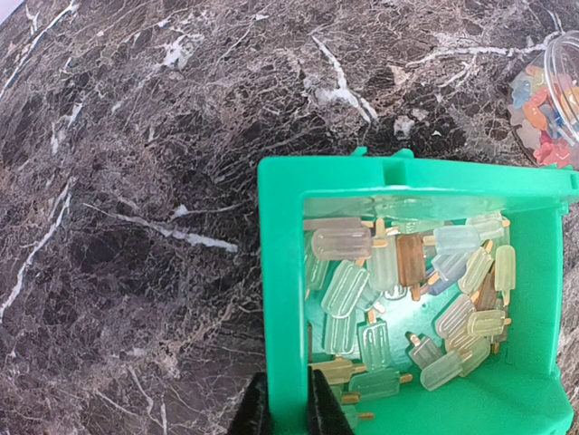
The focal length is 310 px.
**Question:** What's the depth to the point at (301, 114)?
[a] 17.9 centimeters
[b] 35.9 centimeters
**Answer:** a

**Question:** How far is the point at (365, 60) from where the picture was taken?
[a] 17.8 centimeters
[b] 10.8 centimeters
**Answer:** a

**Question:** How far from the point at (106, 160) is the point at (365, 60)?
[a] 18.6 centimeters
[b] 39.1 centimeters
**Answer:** a

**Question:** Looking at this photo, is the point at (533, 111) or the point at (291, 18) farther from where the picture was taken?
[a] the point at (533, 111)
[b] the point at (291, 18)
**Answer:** b

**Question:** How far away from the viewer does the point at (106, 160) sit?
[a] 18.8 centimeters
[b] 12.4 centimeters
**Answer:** a

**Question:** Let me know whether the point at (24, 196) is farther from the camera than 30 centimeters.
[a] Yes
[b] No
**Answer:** b

